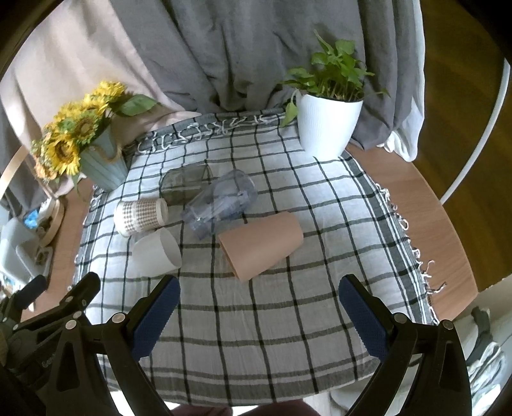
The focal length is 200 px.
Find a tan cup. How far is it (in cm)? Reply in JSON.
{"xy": [255, 246], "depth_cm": 24.9}
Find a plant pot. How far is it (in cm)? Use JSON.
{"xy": [326, 122], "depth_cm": 33.3}
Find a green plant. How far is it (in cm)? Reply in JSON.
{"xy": [336, 77], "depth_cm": 28.7}
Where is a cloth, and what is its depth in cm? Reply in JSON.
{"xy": [278, 337], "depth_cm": 23.9}
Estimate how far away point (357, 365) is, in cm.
19.8
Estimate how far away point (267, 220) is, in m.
0.275
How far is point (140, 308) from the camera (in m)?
0.070
